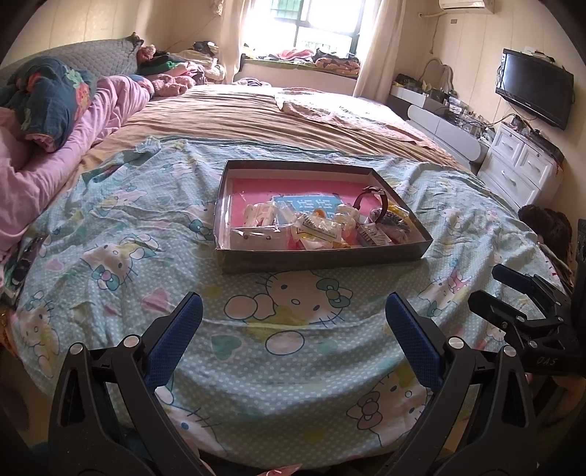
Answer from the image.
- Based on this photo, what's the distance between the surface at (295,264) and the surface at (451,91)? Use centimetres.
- 265.0 centimetres
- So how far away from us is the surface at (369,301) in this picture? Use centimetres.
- 24.4 centimetres
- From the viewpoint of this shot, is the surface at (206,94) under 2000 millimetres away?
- yes
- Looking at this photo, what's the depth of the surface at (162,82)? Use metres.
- 1.104 metres
